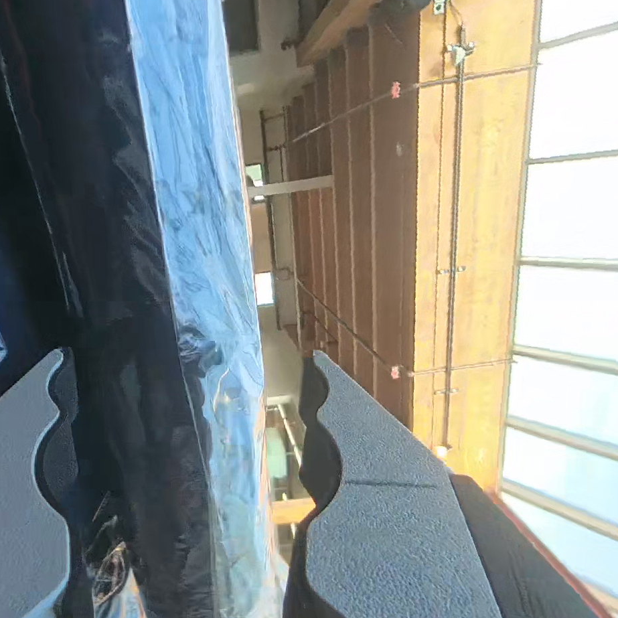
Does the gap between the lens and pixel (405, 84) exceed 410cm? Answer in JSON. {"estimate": true}
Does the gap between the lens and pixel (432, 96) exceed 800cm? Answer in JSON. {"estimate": false}
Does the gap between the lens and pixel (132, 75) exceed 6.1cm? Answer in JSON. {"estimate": true}
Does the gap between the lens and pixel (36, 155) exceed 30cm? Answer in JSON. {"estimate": false}
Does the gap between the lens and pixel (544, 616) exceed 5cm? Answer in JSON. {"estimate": true}
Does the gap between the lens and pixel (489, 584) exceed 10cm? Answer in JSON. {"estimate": false}
